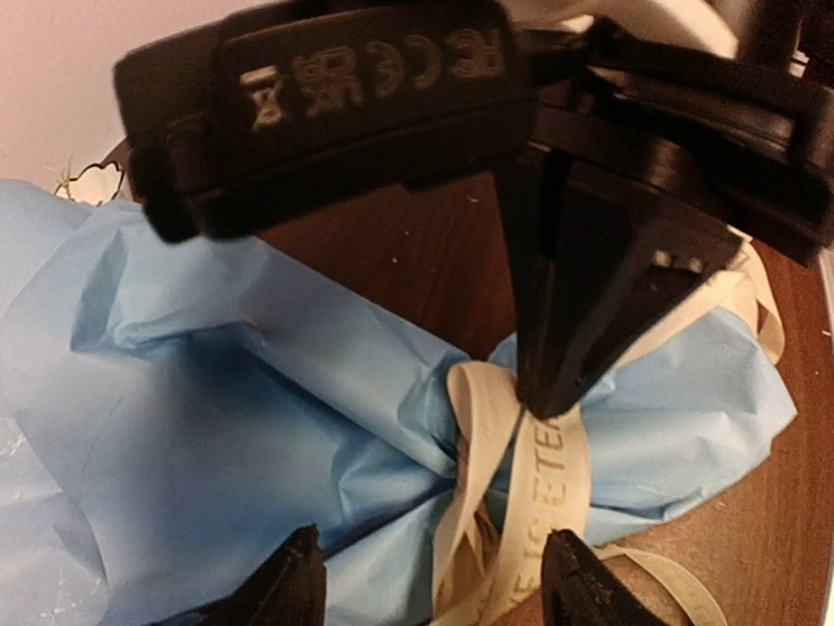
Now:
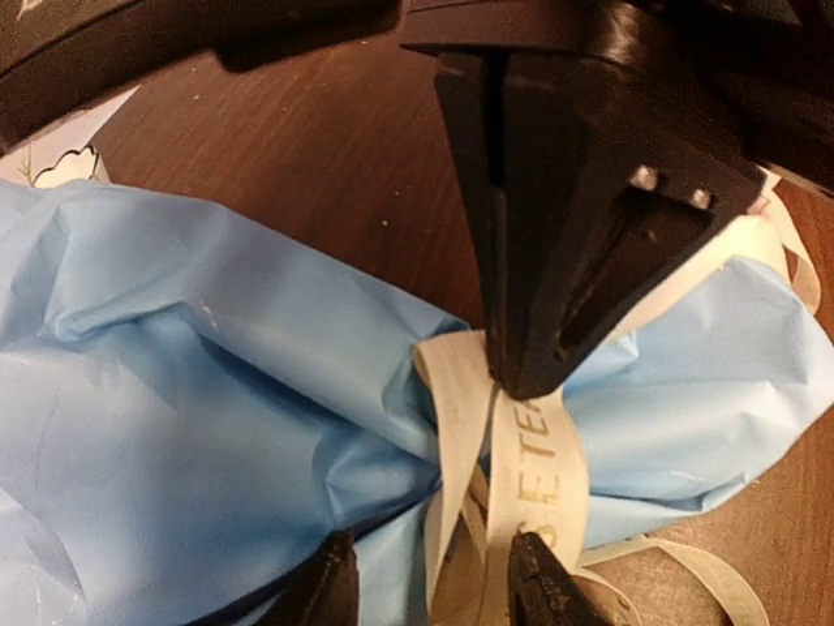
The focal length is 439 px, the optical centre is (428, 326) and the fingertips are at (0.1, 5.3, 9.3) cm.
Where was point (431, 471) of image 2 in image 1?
[433, 479]
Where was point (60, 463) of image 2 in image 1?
[110, 453]
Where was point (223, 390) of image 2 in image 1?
[260, 399]
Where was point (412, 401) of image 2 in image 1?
[421, 416]
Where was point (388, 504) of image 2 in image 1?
[393, 507]
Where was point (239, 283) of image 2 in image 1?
[281, 309]
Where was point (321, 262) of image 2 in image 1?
[345, 295]
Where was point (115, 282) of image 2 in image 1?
[170, 300]
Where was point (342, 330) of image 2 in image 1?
[364, 354]
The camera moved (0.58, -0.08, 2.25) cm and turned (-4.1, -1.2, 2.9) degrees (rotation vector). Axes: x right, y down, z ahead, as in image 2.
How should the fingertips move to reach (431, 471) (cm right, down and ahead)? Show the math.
In image 1: (433, 479)
Lens distortion: too large to triangulate
Depth by eye ≈ 12.5 cm
Right of the camera ≈ 0.1 cm
Down from the camera ≈ 4.3 cm
From the fingertips = (right, down, depth) - fingertips = (0.1, 4.3, 12.5) - (0.1, 5.3, 9.3) = (0.0, -1.0, 3.2) cm
Would closing now pinch that exact spot? no
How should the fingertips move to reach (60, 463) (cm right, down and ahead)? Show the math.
In image 1: (110, 453)
Lens distortion: too large to triangulate
Depth by eye ≈ 7.5 cm
Right of the camera ≈ -8.7 cm
Down from the camera ≈ 3.2 cm
From the fingertips = (right, down, depth) - fingertips = (-8.7, 3.2, 7.5) - (0.1, 5.3, 9.3) = (-8.8, -2.1, -1.8) cm
Would closing now pinch that exact spot? no
